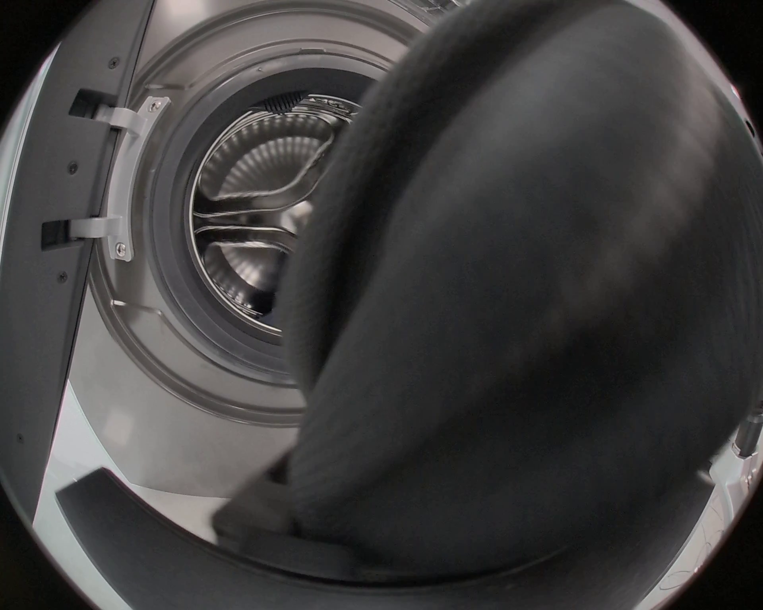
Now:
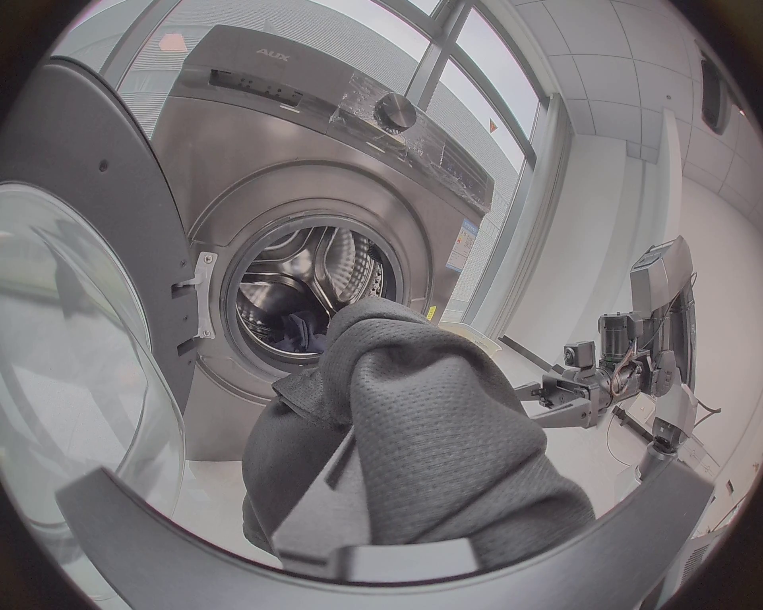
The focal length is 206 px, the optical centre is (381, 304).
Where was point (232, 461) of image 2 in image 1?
[197, 495]
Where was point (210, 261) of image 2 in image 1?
[157, 108]
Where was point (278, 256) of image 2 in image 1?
[275, 204]
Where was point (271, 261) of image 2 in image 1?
[266, 211]
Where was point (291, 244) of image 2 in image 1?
[294, 190]
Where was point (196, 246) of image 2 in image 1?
[147, 92]
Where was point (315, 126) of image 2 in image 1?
out of view
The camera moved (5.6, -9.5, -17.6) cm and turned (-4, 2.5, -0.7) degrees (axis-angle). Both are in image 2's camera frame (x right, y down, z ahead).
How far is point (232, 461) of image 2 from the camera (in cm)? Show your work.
In image 1: (197, 495)
Lens distortion: too large to triangulate
Estimated depth: about 37.4 cm
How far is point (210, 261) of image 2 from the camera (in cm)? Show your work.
In image 1: (157, 108)
Lens distortion: too large to triangulate
Estimated depth: about 21.8 cm
